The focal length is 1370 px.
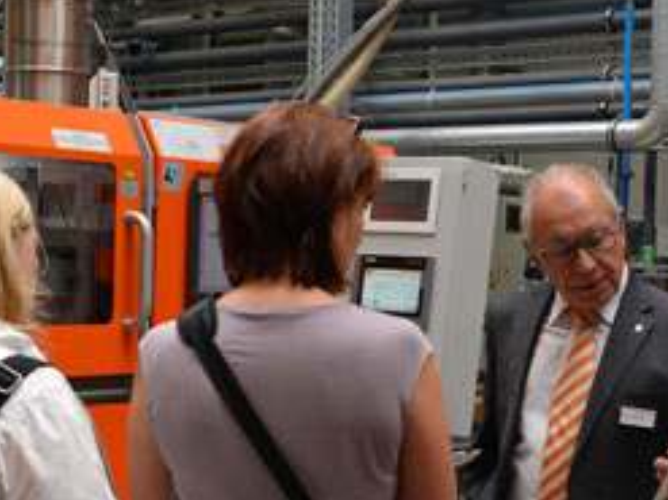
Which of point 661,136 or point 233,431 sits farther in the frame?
point 661,136

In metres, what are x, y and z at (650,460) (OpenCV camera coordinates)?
(0.52, 0.35, 2.24)

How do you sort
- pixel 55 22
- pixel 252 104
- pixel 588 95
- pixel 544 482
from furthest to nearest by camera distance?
1. pixel 252 104
2. pixel 588 95
3. pixel 55 22
4. pixel 544 482

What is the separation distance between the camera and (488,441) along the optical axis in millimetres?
2440

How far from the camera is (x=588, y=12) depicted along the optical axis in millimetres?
4982

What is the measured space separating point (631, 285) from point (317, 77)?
2487 millimetres

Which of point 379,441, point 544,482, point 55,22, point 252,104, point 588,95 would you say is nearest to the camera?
point 379,441

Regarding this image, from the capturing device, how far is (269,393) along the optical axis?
1533mm

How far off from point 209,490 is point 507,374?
0.97m

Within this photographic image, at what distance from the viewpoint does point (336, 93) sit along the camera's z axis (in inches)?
185

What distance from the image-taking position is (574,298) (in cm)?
237

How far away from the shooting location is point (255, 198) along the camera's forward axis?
161cm

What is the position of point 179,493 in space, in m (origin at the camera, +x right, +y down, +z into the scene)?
(-0.19, 0.29, 1.62)

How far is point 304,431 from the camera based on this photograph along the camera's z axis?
1526 millimetres

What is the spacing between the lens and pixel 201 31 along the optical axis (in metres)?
5.83

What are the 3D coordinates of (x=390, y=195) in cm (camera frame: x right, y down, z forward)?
(16, -15, 393)

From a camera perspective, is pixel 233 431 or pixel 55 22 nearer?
pixel 233 431

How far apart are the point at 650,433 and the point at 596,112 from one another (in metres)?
2.61

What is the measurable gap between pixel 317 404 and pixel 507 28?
11.9 feet

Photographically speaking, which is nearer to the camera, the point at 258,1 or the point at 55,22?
the point at 55,22

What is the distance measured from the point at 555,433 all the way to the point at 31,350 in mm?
1023

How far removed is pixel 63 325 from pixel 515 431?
1457 mm

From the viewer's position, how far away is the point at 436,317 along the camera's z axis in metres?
3.80
